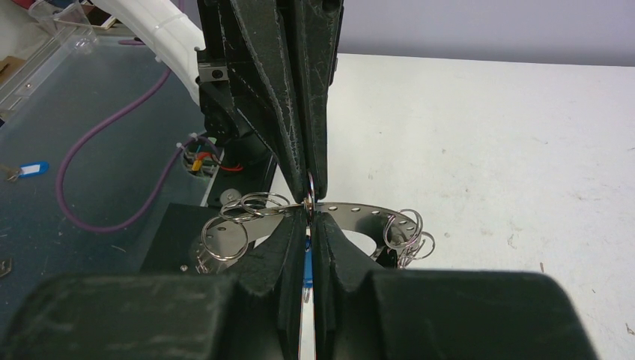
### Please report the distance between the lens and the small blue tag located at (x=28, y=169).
That's 502 mm.

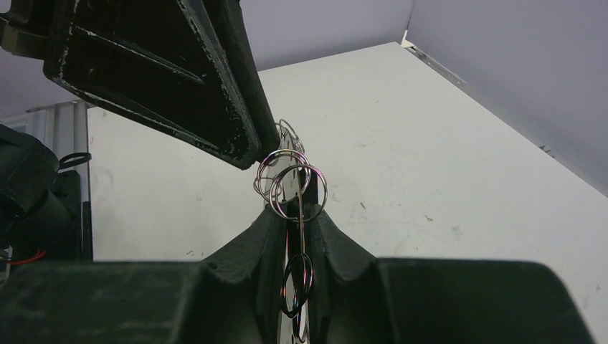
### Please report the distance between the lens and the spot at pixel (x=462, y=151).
That's 528 mm.

